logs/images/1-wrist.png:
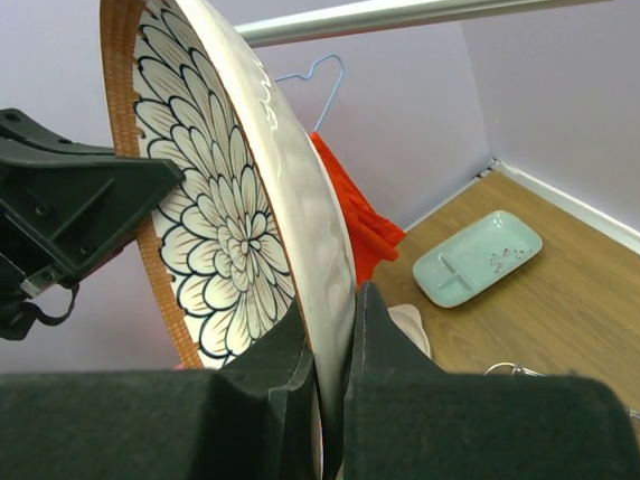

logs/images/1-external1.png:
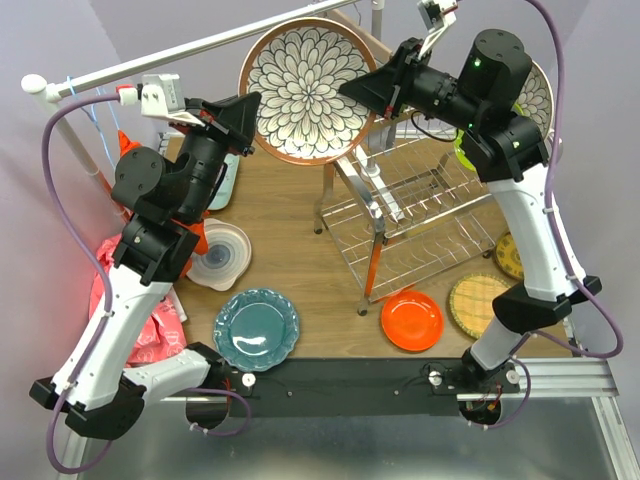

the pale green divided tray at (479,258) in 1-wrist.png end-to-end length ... 220 millimeters
